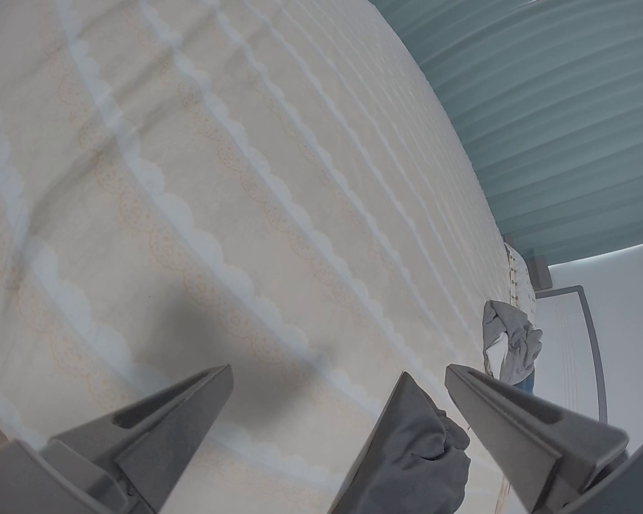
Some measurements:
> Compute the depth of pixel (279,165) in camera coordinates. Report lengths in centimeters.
18.8 centimeters
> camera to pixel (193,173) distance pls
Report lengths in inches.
5.5 inches
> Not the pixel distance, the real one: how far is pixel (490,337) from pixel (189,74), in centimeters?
71.1 centimeters
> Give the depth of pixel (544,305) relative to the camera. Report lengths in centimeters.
108.3 centimeters
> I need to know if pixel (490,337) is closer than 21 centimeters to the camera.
no
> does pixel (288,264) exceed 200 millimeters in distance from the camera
no
